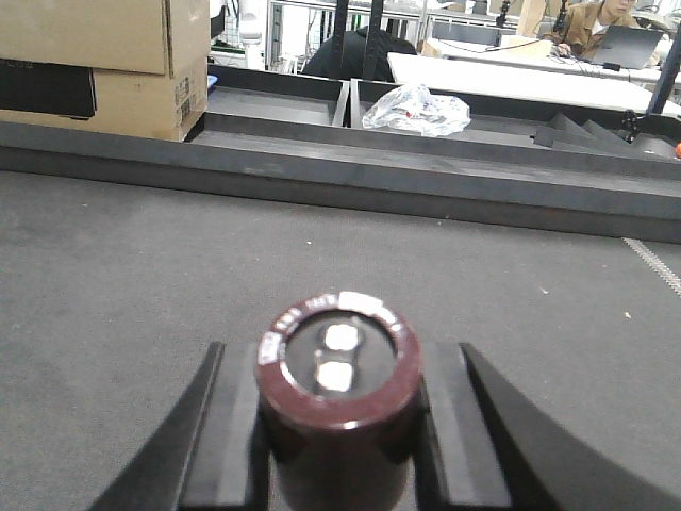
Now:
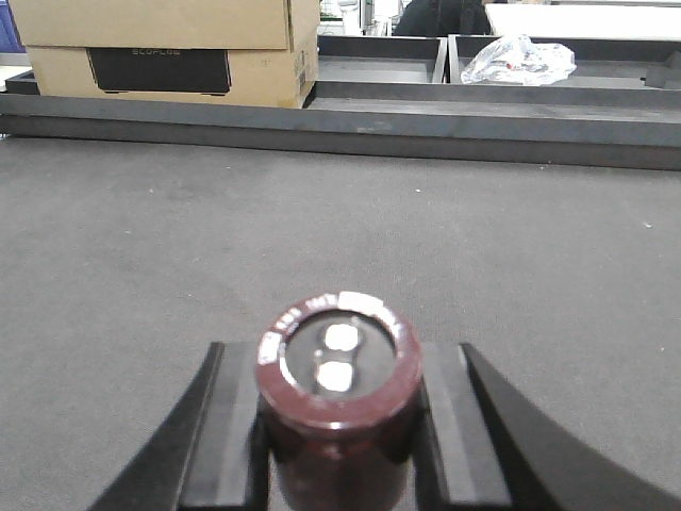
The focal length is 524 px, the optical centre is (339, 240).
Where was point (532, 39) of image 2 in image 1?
[430, 90]
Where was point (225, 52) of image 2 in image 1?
[89, 71]
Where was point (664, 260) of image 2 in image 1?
[563, 332]
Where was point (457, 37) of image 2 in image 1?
[359, 82]
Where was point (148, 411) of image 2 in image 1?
out of view
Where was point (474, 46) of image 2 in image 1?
[375, 92]
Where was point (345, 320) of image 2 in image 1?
moved
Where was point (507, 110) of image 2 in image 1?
[405, 159]
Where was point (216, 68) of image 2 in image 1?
[78, 88]
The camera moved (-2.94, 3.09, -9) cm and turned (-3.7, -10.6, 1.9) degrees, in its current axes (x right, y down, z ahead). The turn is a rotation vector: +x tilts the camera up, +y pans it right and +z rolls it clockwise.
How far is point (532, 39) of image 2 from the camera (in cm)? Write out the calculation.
Match in image 1: (430, 90)
Lens distortion: small
Without the rotation = (430, 90) rotated by (3.7, 10.6, -1.9) degrees = (532, 39)
Disparity in x = 532 - 532 = 0 px, too small to triangulate
Depth by eye ~ 170.5 cm
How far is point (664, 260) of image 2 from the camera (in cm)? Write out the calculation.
Match in image 1: (563, 332)
Lens distortion: small
Without the rotation = (563, 332) rotated by (3.7, 10.6, -1.9) degrees = (689, 295)
Disparity in y = 295 - 260 = 35 px
Pixels from centre = 295 - 240 = 55 px
Depth = (focal length * move down - pixels from centre * move ahead) / disparity = (524 * 3.09 - 55 * (-9)) / 35 = (1619.16 - (-495)) / 35 = 2114.16 / 35 = 60.4 cm
